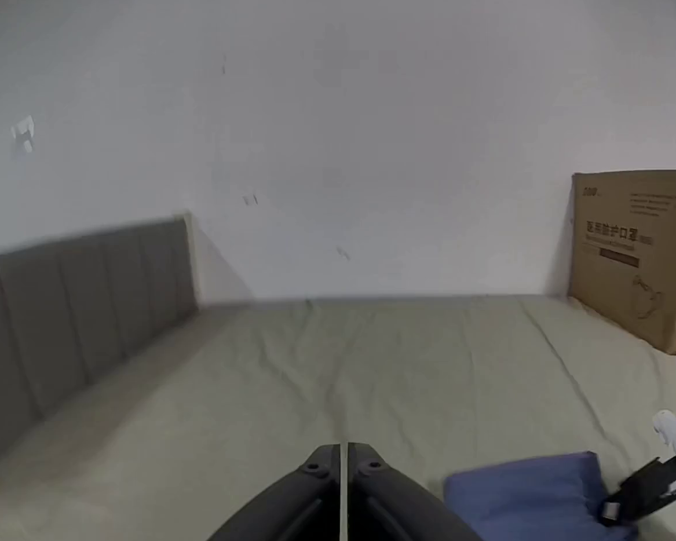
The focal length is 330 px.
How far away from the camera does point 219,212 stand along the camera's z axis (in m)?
1.21

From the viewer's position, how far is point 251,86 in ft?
3.64

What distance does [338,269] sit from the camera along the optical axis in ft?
4.00

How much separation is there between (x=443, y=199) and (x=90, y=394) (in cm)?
121.7

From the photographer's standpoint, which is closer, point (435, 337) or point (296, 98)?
point (435, 337)

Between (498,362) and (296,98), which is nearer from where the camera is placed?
(498,362)

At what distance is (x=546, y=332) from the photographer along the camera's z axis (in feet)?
2.54

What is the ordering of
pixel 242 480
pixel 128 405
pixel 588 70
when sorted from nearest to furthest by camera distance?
1. pixel 242 480
2. pixel 128 405
3. pixel 588 70

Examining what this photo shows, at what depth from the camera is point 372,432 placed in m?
0.45

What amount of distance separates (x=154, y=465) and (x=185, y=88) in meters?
1.31

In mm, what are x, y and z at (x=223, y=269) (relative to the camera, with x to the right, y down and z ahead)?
(-450, -10, 1247)

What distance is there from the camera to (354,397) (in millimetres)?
552

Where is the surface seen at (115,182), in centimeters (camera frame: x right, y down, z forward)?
(-95.9, -40.9, 120.3)

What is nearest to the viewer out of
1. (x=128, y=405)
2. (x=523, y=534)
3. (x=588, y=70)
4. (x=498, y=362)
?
(x=523, y=534)

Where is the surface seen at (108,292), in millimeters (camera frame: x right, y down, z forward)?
(-593, 39, 718)

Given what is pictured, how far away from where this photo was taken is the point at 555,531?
21.6cm

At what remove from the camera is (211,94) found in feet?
3.68

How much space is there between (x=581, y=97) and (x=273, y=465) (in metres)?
1.61

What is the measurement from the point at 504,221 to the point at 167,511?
4.222 feet

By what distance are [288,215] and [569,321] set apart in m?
1.02

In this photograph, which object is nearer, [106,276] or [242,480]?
[242,480]

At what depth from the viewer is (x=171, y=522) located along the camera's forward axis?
274mm

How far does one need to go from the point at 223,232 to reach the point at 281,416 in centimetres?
88.7
